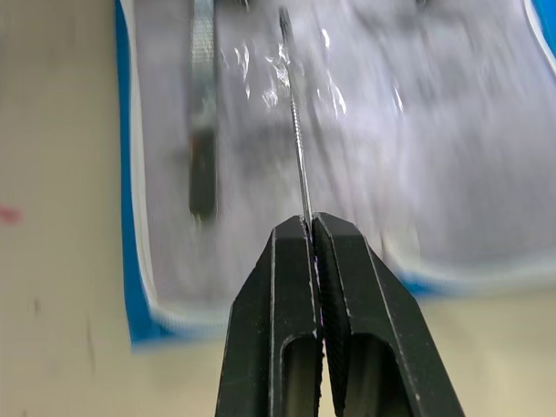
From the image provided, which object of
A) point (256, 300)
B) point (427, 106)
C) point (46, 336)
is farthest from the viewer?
point (427, 106)

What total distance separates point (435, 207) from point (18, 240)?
152mm

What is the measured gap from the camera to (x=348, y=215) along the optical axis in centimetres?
13.2

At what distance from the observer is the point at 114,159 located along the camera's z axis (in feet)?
0.42

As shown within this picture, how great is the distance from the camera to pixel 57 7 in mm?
139

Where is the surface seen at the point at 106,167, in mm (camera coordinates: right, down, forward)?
(-63, -15, 129)

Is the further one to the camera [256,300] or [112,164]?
[112,164]

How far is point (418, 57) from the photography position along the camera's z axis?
5.78 inches

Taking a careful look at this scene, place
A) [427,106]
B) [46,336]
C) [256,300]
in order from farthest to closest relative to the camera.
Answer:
[427,106] → [46,336] → [256,300]

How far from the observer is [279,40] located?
0.14 m

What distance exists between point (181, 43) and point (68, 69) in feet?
0.15

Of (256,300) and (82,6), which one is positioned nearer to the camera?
(256,300)

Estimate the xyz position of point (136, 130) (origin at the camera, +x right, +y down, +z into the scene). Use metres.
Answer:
(-0.053, -0.029, 0.131)

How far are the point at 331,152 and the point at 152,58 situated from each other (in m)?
0.08

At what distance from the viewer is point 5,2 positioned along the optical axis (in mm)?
138

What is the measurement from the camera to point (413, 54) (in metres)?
0.15

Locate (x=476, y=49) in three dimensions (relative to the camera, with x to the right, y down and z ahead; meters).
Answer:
(0.085, -0.068, 0.151)

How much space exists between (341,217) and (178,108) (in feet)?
0.24

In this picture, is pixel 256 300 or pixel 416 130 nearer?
pixel 256 300

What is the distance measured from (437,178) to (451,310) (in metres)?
0.05

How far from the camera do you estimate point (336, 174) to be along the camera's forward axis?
13.4cm

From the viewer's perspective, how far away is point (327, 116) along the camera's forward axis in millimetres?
138

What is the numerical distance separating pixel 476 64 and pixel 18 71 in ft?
0.61
